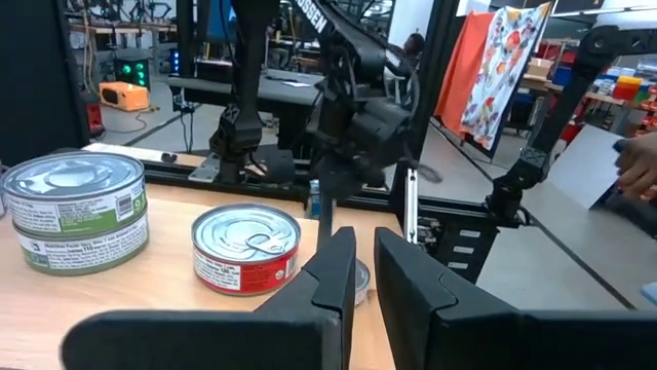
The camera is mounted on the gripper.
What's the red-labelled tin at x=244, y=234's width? 7.7 centimeters
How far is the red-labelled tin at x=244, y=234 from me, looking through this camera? 27.2 centimeters
